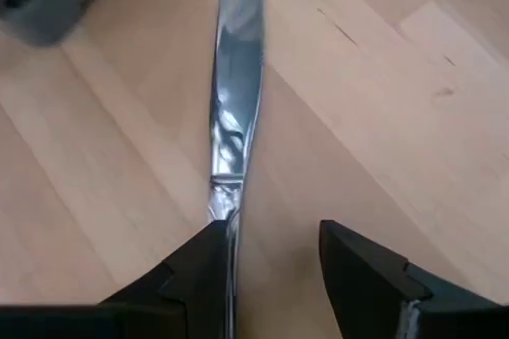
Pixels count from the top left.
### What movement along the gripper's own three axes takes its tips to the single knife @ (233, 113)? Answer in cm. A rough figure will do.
Left 1 cm, then up 4 cm, then forward 2 cm.

